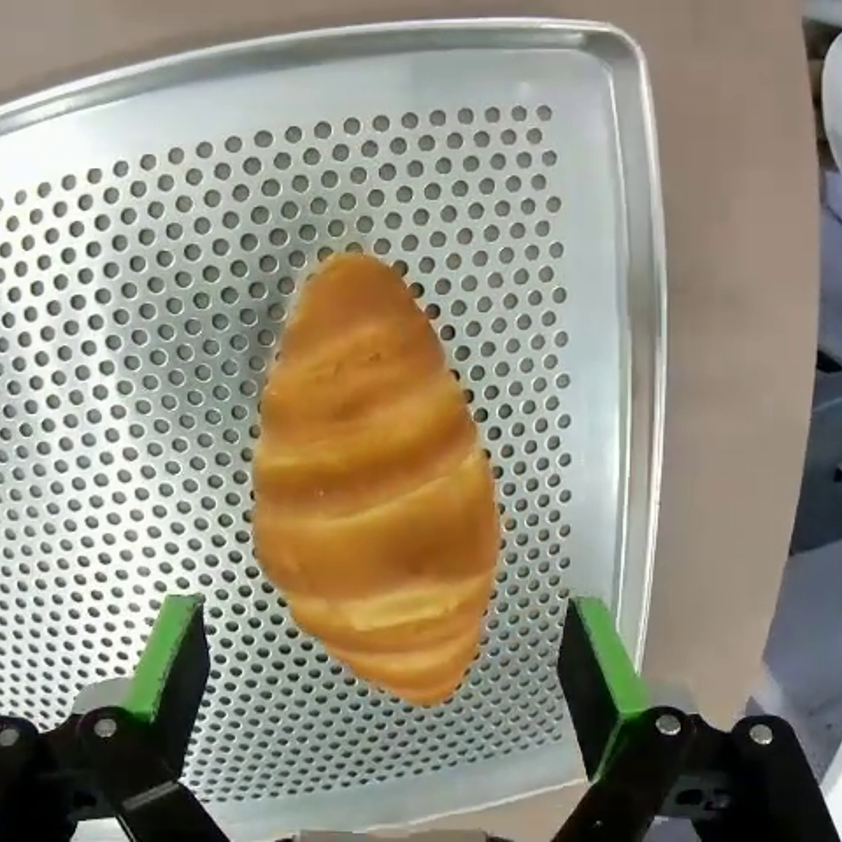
Question: Can I get the width of the bread, in cm?
Answer: 6.5 cm

Question: Please report the distance between the lens and the bread. Report lengths in cm.
Answer: 15.4 cm

